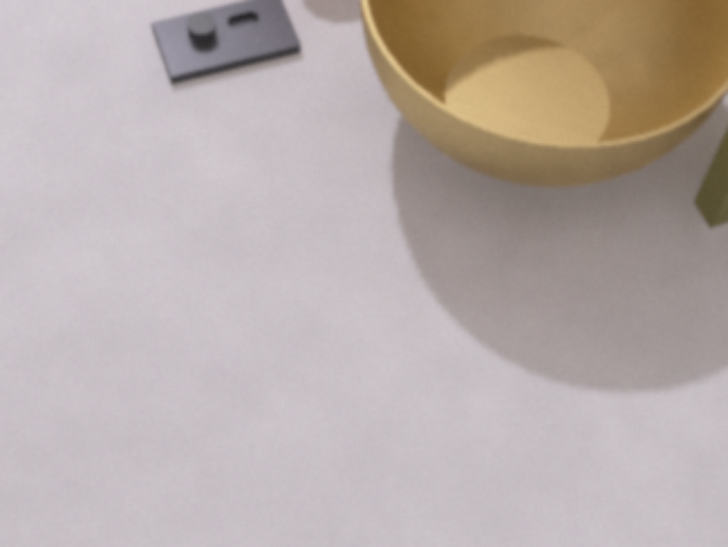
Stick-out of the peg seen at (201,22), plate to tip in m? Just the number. 0.012
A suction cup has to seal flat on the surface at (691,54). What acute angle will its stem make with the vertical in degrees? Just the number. 58
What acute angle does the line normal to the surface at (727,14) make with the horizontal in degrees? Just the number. 11
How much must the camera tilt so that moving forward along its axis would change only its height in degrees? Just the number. 30
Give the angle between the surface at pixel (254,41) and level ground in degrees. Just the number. 0
